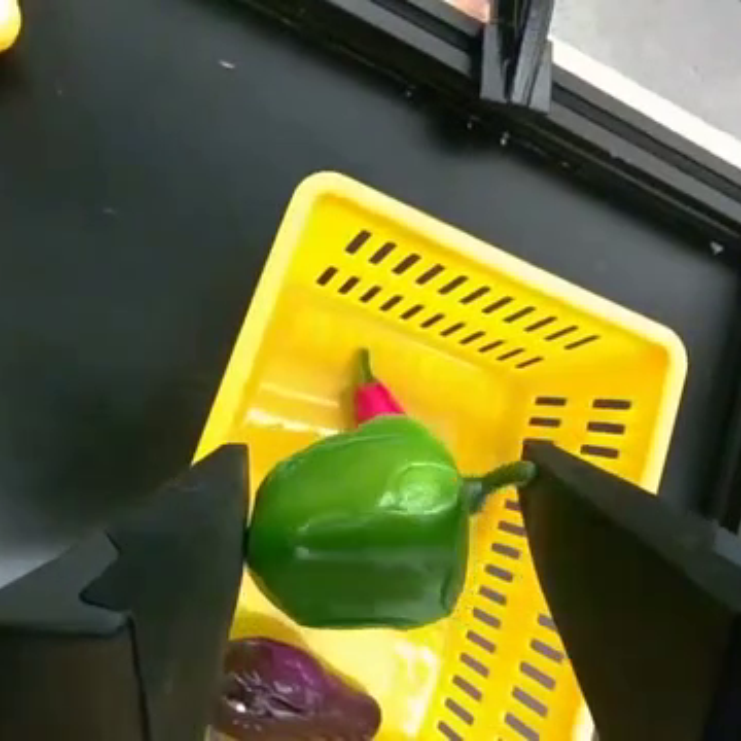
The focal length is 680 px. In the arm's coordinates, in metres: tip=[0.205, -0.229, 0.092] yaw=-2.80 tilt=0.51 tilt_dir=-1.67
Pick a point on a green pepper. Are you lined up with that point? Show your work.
Green pepper: at (367, 503)
Going straight down, the gripper lands at: (402, 480)
Gap right in the image: about -0.007 m
Gap up in the image: about -0.003 m
Image right, in the arm's axes = (cos(yaw), sin(yaw)) = (cos(-2.80), sin(-2.80)) = (-0.942, -0.335)
Image up, in the arm's axes = (-sin(yaw), cos(yaw)) = (0.335, -0.942)
Move = gap right * image right + gap up * image up = -0.007 * (-0.942, -0.335) + (-0.003) * (0.335, -0.942) = (0.006, 0.005) m
Goal = tip + move = (0.205, -0.229) + (0.006, 0.005) = (0.211, -0.224) m
Distance to move = sqrt(0.006^2 + 0.005^2) = 0.008 m
Lined up (within 0.02 m)? 0.008 < 0.02, so yes
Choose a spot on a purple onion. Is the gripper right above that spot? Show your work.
Purple onion: at (285, 702)
Going straight down, the gripper lands at: (402, 480)
Gap right in the image: about -0.004 m
Gap up in the image: about -0.069 m
Image right, in the arm's axes = (cos(yaw), sin(yaw)) = (cos(-2.80), sin(-2.80)) = (-0.942, -0.335)
Image up, in the arm's axes = (-sin(yaw), cos(yaw)) = (0.335, -0.942)
Move = gap right * image right + gap up * image up = -0.004 * (-0.942, -0.335) + (-0.069) * (0.335, -0.942) = (-0.019, 0.066) m
Goal = tip + move = (0.205, -0.229) + (-0.019, 0.066) = (0.186, -0.163) m
Distance to move = sqrt((-0.019)^2 + 0.066^2) = 0.069 m
Lined up (within 0.02 m)? 0.069 >= 0.02, so no
